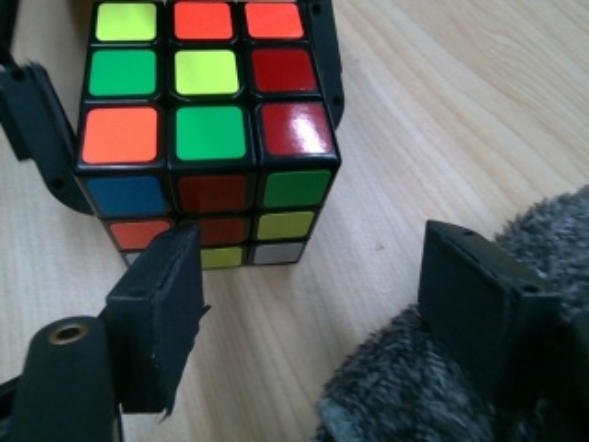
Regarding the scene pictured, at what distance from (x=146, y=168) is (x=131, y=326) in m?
0.030

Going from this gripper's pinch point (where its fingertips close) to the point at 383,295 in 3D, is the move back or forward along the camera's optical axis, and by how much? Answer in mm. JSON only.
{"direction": "forward", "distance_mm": 23}

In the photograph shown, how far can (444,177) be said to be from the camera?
16.2cm

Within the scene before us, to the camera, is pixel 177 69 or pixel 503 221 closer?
pixel 177 69

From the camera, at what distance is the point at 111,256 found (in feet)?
0.419

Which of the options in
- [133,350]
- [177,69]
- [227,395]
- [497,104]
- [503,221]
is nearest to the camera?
[133,350]

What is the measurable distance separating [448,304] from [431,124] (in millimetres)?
112

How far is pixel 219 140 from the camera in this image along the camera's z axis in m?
0.081

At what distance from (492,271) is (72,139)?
104 mm

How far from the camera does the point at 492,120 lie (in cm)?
18.1

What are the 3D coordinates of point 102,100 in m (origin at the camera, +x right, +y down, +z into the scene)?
(-0.040, -0.025, 0.080)

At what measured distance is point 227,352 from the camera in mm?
120

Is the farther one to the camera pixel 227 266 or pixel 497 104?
pixel 497 104

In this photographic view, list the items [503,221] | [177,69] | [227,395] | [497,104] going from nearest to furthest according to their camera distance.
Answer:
[177,69], [227,395], [503,221], [497,104]

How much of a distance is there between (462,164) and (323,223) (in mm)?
67

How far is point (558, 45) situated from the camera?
0.700 ft

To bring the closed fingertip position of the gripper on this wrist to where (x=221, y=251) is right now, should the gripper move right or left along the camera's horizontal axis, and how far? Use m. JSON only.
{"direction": "left", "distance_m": 0.026}

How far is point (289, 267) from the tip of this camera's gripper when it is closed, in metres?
0.025

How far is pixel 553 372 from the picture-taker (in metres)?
0.065

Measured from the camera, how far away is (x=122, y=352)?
0.064 metres

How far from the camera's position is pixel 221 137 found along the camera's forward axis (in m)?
0.081

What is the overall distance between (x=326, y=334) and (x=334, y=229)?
0.122 feet

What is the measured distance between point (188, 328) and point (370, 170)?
0.334 feet

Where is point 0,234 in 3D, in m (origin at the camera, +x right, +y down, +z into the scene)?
(-0.096, 0.005, 0.126)

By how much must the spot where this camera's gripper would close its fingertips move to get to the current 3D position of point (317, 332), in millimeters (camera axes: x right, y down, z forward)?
(3, 29, 14)

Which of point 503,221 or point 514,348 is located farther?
point 503,221

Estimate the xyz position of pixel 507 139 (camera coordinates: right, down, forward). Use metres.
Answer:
(0.092, -0.036, 0.177)
